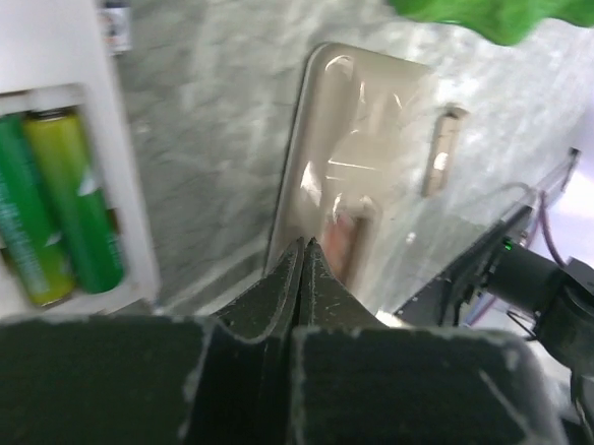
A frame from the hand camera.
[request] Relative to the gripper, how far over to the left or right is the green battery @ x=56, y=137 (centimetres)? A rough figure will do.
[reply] left 5 cm
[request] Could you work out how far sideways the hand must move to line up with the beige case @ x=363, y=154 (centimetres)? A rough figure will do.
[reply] right 2 cm
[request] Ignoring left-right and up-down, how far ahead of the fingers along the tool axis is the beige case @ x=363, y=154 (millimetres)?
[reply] 27 mm
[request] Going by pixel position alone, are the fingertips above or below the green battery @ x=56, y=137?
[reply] below
